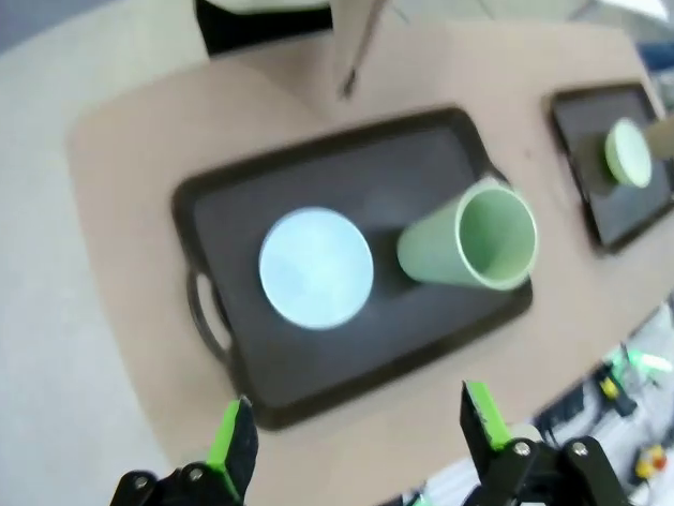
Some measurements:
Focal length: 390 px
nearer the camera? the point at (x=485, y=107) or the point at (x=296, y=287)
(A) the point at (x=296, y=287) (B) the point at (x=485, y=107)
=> (A)
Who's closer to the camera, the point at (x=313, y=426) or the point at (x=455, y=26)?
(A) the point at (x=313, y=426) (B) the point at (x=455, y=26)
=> (A)
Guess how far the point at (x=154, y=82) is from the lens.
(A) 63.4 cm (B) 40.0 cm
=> (B)
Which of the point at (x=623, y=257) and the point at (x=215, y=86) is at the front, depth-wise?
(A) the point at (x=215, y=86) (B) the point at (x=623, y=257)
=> (A)
